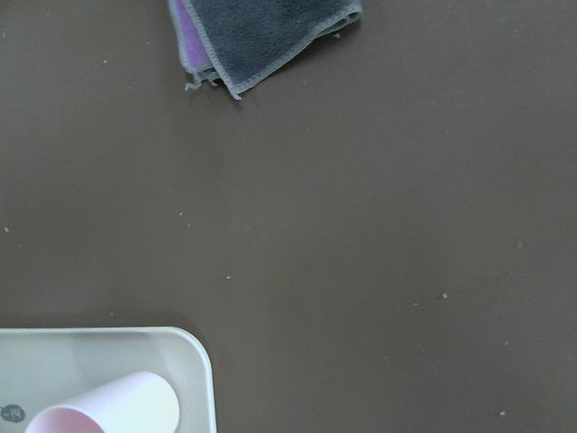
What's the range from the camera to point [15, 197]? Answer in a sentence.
Point [15, 197] sits 36.2 cm from the camera.
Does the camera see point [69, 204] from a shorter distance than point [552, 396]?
No.
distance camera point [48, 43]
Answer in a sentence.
The distance between the lens and point [48, 43] is 34.9 cm.
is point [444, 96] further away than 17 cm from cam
Yes.
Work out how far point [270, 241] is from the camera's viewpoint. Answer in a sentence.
Point [270, 241] appears at a camera distance of 30.1 cm.
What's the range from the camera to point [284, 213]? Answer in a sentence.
The camera depth at point [284, 213] is 29.8 cm.
